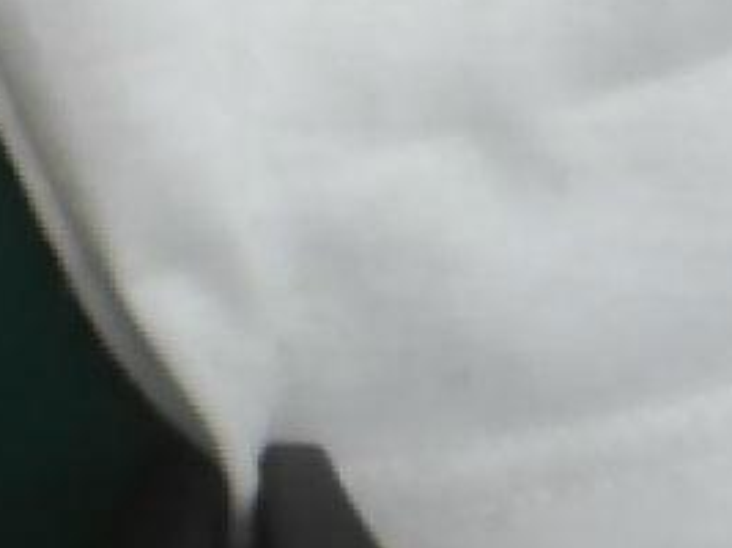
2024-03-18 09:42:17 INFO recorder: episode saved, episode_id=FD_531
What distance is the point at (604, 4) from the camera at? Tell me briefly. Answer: Maybe 11.7 cm.
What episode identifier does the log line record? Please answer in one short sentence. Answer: The log line records the episode identifier FD_531.
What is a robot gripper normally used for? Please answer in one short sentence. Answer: A robot gripper is normally used for grasping and holding objects.
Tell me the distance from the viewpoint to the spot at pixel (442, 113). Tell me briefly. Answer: Its depth is about 11.7 cm.
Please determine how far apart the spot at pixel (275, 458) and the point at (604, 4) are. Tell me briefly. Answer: My estimate is 4.7 cm.
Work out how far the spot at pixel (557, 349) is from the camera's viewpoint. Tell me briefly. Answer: I'd estimate 12.3 cm.
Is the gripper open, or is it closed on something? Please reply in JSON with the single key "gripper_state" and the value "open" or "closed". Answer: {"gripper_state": "closed"}
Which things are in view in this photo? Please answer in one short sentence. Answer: A white piece of fabric, the dark tips of a gripper and a dark green background are in view.
